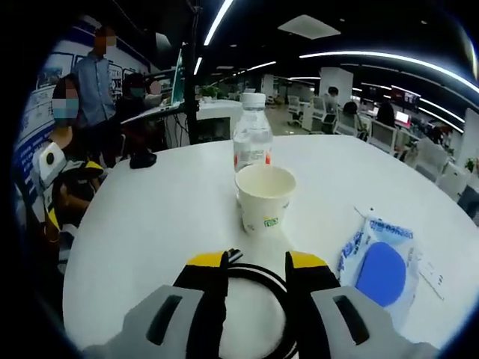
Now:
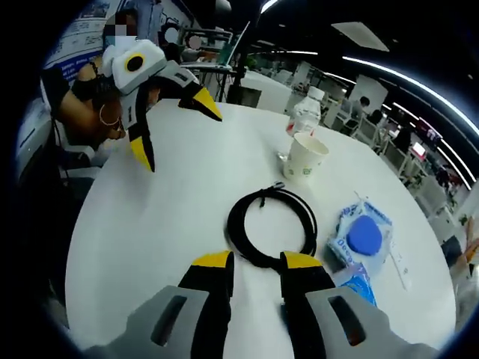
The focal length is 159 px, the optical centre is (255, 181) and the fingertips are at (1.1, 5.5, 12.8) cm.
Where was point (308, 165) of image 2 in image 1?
[269, 216]
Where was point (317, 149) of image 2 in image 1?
[278, 187]
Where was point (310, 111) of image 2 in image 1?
[252, 129]
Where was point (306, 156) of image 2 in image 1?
[262, 205]
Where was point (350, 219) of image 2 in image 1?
[356, 259]
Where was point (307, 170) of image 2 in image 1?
[271, 220]
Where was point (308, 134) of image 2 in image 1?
[262, 164]
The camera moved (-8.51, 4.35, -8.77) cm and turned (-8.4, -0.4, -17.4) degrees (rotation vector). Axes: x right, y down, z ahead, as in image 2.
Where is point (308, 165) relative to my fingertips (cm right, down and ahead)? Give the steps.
In image 1: (269, 216)
Lens distortion: small
Corrected for the turn = (269, 216) rotated by (8.4, 0.4, 17.4) degrees = (262, 195)
Parallax in x = 262 − 308 = -46 px
Pixels from centre = 262 − 255 = 7 px
Depth = (focal length × move right − pixels from centre × move ahead) / parallax = (159 × (-8.51) − 7 × (-8.77)) / (-46) = (-1353.09 − (-61.39)) / (-46) = -1291.7 / (-46) = 28.1 cm
Right of the camera ≈ 9.7 cm
Down from the camera ≈ -3.0 cm
Offset = (right, down, depth) − fingertips = (9.7, -3.0, 28.1) − (1.1, 5.5, 12.8) = (8.6, -8.5, 15.3) cm
Between the fingers? no
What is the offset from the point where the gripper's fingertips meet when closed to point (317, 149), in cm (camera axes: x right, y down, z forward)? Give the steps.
In image 1: (278, 187)
Lens distortion: too large to triangulate
Depth ≈ 29.3 cm
Right of the camera ≈ 12.2 cm
Down from the camera ≈ -6.5 cm
Offset = (right, down, depth) − fingertips = (12.2, -6.5, 29.3) − (1.1, 5.5, 12.8) = (11.1, -12.0, 16.5) cm
Between the fingers? no
